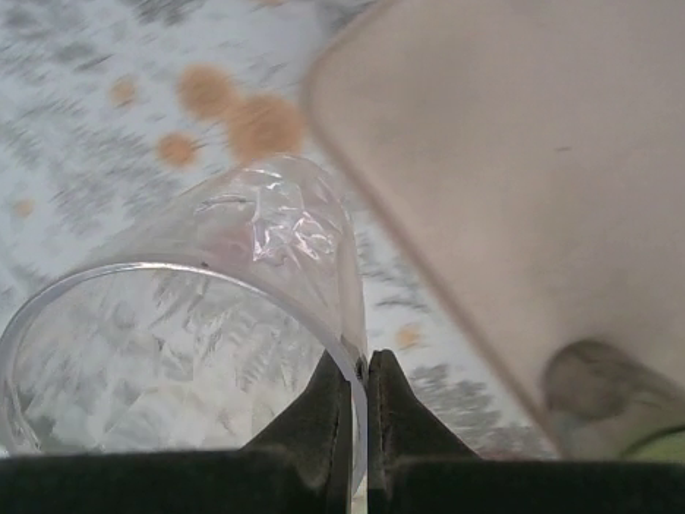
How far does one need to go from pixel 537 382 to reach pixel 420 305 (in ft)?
0.300

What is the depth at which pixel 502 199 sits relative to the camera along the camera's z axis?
34.2cm

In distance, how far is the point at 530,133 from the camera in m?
0.334

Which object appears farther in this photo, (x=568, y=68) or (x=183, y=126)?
(x=183, y=126)

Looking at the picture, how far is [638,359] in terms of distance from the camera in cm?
35.2

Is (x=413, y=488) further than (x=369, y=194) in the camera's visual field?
No

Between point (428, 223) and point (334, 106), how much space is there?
3.48 inches

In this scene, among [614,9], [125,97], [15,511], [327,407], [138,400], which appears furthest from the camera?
[125,97]

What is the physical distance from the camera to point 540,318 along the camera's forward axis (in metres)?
0.353

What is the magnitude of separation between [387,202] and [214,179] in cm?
10.3

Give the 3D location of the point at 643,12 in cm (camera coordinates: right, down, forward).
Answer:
(16.7, -13.6, 31.6)

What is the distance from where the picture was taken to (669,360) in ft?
1.150

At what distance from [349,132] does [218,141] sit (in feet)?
0.260

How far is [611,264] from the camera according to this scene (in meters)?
0.343

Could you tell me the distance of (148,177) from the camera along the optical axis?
0.363 m

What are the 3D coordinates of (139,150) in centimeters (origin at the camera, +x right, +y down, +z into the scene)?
(-12.3, -6.5, 36.0)

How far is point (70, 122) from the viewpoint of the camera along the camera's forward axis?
361mm
